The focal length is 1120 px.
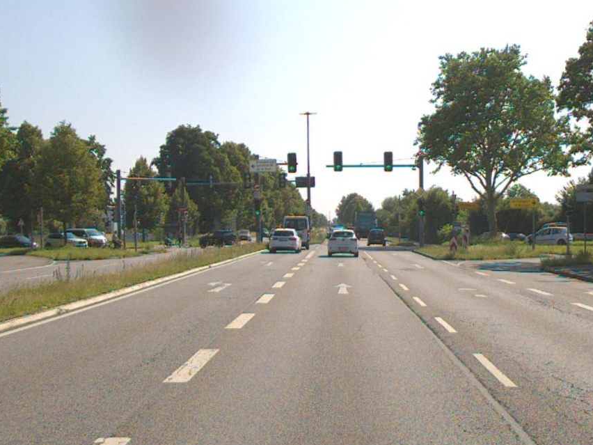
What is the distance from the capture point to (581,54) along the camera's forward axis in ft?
181

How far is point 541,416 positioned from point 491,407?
0.60m

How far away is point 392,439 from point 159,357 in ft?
19.0

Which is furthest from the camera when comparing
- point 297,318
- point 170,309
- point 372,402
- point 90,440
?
point 170,309

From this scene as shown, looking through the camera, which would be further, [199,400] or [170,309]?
[170,309]

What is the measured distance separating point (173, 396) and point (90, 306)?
459 inches

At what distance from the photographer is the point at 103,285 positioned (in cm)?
2628

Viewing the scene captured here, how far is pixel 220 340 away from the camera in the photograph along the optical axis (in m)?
15.5

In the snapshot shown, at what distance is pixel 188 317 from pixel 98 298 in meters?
4.46

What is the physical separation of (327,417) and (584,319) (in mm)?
11708

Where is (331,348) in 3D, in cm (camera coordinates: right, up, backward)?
(45, -155, -1445)

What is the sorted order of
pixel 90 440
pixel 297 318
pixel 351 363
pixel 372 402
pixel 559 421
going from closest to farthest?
pixel 90 440
pixel 559 421
pixel 372 402
pixel 351 363
pixel 297 318

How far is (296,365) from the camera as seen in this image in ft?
41.7

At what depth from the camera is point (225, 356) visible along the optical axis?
44.4ft

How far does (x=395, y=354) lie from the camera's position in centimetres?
1382

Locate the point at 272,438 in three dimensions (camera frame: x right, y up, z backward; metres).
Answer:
(-0.18, -1.52, -8.33)

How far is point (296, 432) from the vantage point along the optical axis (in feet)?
28.0

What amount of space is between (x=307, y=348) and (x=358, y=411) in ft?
16.3

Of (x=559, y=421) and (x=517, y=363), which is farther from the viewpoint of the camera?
(x=517, y=363)

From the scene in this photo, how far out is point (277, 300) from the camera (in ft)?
77.9

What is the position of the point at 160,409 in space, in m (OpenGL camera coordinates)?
(-1.14, -1.50, -9.52)

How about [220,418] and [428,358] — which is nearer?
[220,418]

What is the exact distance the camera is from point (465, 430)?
8764mm
